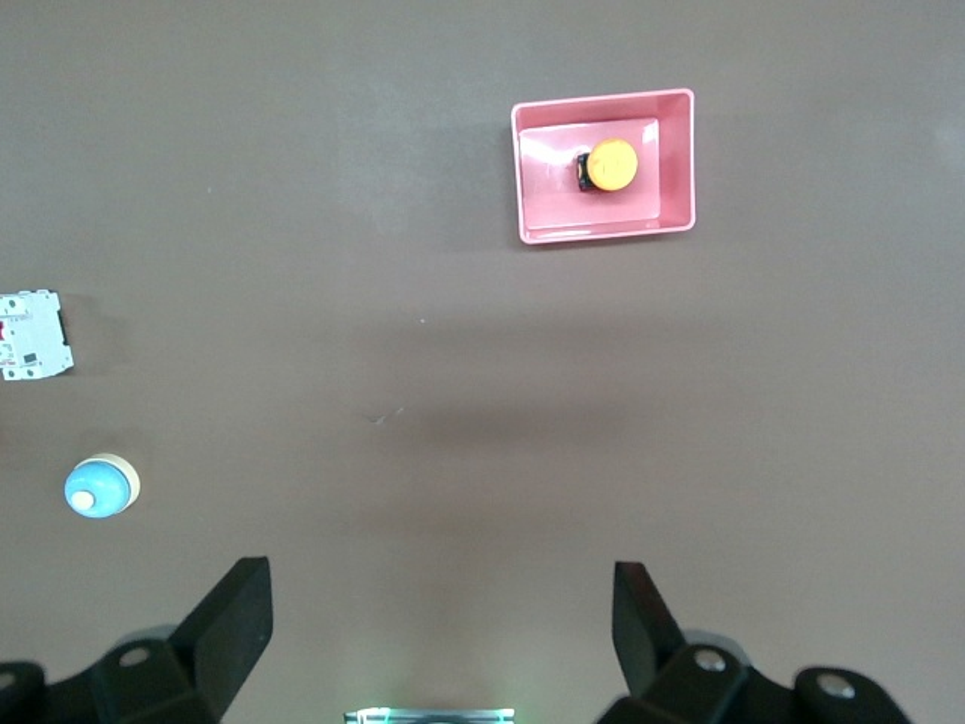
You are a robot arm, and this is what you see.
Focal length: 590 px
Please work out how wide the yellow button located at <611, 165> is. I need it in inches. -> 1.5 inches
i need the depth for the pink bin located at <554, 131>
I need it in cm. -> 52.3 centimetres
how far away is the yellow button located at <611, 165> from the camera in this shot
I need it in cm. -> 45.4 centimetres
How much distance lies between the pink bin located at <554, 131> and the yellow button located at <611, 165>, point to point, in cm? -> 9.5 centimetres
